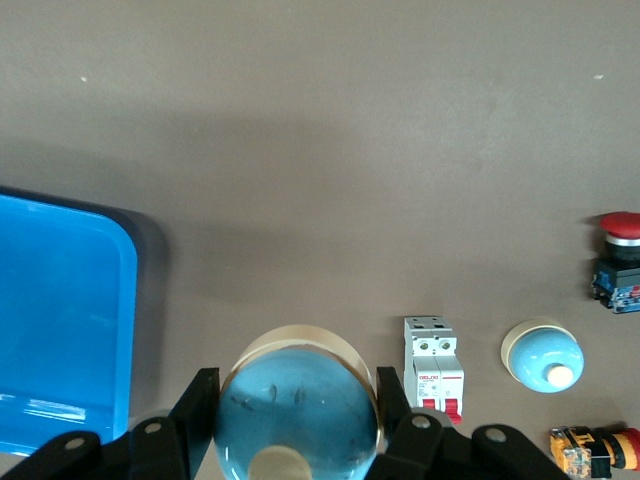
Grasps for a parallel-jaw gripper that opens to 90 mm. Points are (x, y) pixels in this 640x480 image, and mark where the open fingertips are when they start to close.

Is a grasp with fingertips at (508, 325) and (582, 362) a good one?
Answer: Yes

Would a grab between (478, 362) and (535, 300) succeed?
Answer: No

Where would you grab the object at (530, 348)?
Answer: [[491, 359], [587, 346]]

